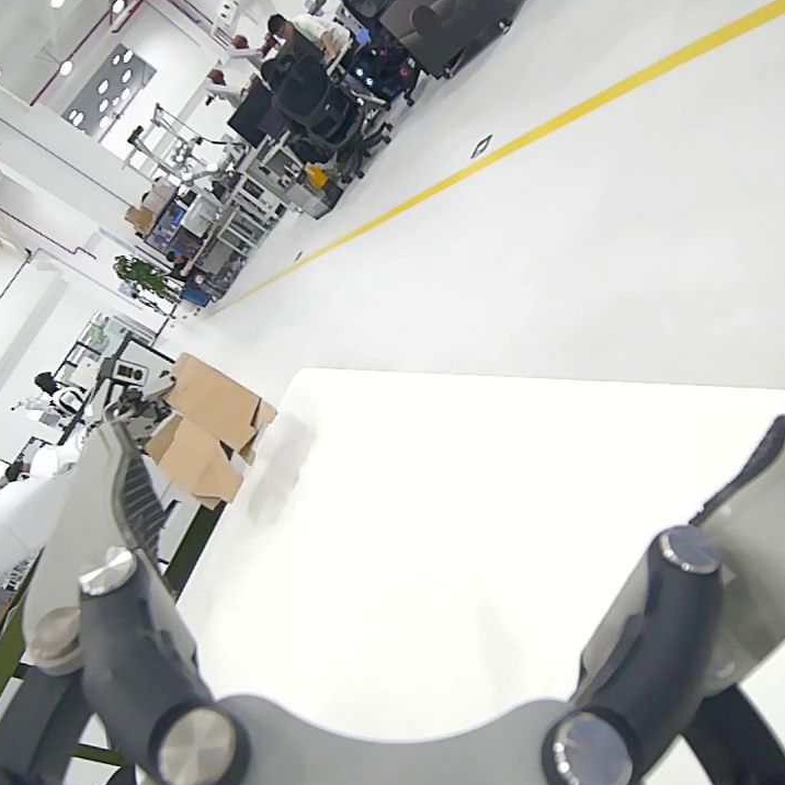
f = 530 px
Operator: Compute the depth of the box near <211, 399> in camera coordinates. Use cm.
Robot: I'd estimate 74.5 cm.
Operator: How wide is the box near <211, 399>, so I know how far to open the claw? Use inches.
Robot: That'd be about 3.1 in.
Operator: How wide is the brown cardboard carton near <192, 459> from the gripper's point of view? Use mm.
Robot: I'd say 78 mm.
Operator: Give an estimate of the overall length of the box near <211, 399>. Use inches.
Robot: Maybe 5.8 in.
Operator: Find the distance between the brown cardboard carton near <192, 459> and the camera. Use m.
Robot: Estimated at 0.710 m.
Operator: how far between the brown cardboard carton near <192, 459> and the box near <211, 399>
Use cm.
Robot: Roughly 9.0 cm in a straight line.
